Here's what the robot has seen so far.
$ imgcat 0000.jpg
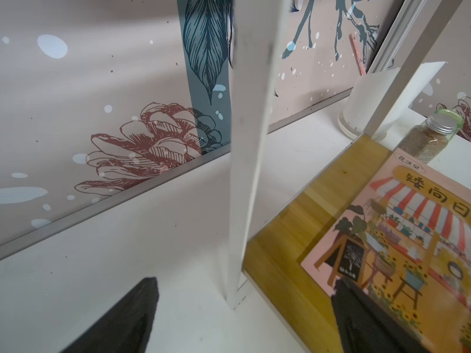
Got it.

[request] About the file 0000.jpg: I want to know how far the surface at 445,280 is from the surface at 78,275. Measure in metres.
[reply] 0.379
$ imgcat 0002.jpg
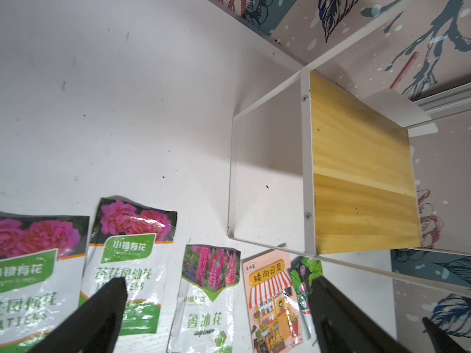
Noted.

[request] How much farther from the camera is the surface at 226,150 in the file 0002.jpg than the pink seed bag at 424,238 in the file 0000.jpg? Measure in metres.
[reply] 0.215
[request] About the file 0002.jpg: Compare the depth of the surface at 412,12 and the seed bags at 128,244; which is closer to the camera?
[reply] seed bags at 128,244
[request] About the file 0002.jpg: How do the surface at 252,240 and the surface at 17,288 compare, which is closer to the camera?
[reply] surface at 17,288
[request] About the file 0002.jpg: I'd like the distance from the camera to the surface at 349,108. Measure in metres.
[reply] 0.281
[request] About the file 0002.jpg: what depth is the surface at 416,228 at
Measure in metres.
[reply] 0.351
